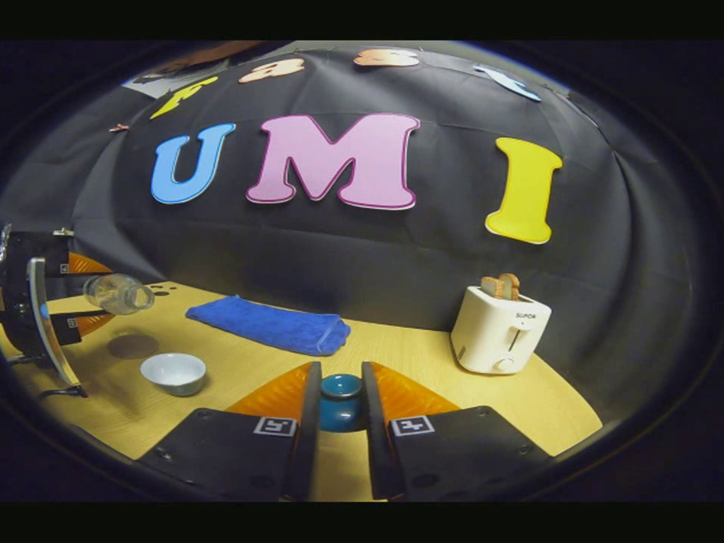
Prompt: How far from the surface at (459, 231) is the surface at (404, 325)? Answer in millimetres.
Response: Going straight from the surface at (404, 325) to the surface at (459, 231) covers 289 mm.

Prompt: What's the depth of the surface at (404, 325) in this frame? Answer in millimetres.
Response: The surface at (404, 325) is at a depth of 581 mm.

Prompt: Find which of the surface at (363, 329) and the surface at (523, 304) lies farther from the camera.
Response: Comparing how far the surface at (363, 329) and the surface at (523, 304) are from the camera, the farther is the surface at (363, 329).

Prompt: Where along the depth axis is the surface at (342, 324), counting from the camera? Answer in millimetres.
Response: The depth of the surface at (342, 324) is 544 mm.

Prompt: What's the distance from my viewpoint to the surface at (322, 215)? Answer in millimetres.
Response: Relative to the camera, the surface at (322, 215) sits at a depth of 526 mm.

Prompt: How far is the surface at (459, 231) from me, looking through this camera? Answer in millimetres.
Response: The camera's distance to the surface at (459, 231) comes out to 486 mm.

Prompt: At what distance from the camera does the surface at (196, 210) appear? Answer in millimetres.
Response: From where the picture was taken, the surface at (196, 210) is about 565 mm away.

